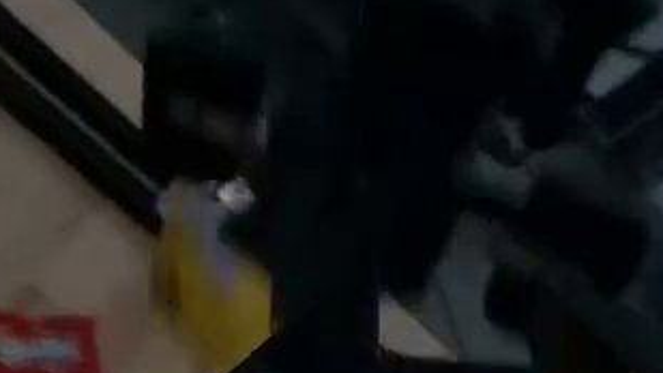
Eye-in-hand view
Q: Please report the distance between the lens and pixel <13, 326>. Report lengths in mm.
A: 443 mm
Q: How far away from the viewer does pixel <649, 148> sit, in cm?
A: 470.1 cm
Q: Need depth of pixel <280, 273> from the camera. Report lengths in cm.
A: 21.4 cm
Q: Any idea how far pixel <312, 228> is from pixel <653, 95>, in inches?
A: 197.4 in
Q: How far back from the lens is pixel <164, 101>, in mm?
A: 282 mm
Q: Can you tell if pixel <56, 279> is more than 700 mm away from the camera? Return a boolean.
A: false
